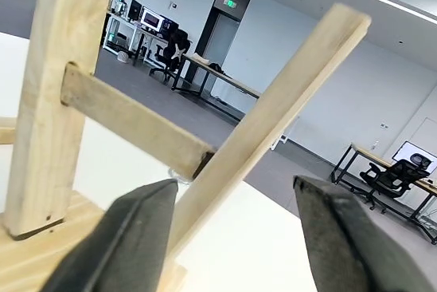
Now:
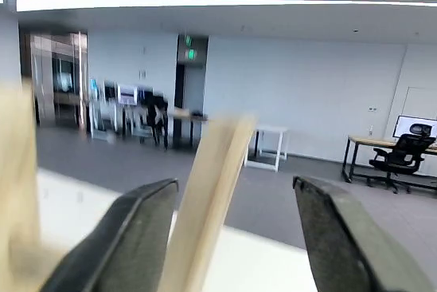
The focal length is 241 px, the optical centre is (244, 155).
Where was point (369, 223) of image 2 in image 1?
on the gripper
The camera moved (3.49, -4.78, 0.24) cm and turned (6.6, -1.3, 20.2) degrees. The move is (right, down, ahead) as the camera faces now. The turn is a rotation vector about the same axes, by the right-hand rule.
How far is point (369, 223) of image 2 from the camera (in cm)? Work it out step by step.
Match in image 1: it moves with the camera, so can't triangulate
Depth ≈ 6.5 cm
